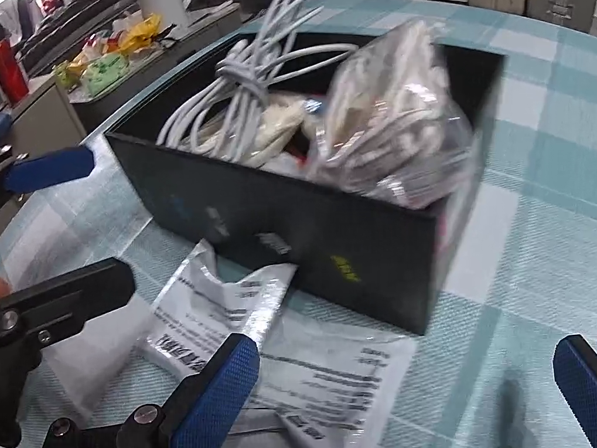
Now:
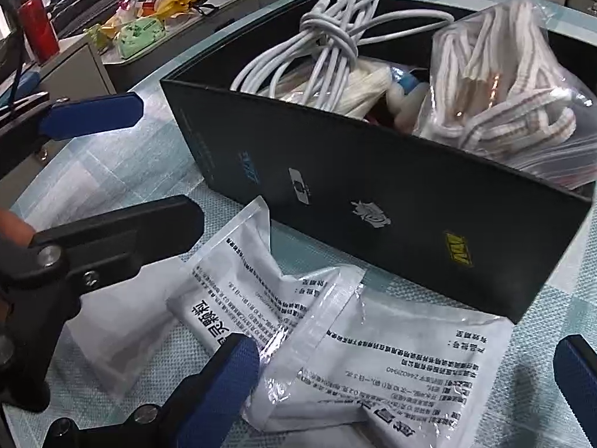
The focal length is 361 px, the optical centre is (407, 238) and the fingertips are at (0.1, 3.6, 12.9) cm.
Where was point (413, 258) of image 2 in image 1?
[323, 280]
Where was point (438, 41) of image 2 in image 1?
[338, 72]
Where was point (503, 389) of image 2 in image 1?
[409, 398]
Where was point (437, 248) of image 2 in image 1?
[333, 270]
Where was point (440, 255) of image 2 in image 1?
[337, 276]
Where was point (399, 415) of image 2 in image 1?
[312, 422]
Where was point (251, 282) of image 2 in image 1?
[204, 307]
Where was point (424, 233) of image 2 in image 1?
[318, 257]
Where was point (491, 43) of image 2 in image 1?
[377, 71]
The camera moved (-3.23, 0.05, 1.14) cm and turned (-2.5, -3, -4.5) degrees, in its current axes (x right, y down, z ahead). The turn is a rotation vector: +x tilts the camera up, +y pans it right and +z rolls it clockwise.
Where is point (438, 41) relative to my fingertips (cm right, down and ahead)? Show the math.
In image 1: (338, 72)
Lens distortion: too large to triangulate
Depth by eye ~ 14.7 cm
Right of the camera ~ 1.4 cm
Down from the camera ~ -9.0 cm
Offset = (right, down, depth) - fingertips = (1.4, -9.0, 14.7) - (0.1, 3.6, 12.9) = (1.3, -12.6, 1.8) cm
Between the fingers? no
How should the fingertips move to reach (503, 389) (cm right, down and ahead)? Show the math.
In image 1: (409, 398)
Lens distortion: too large to triangulate
Depth by eye ~ 12.3 cm
Right of the camera ~ 3.6 cm
Down from the camera ~ 5.6 cm
Offset = (right, down, depth) - fingertips = (3.6, 5.6, 12.3) - (0.1, 3.6, 12.9) = (3.5, 2.0, -0.6) cm
Between the fingers? maybe
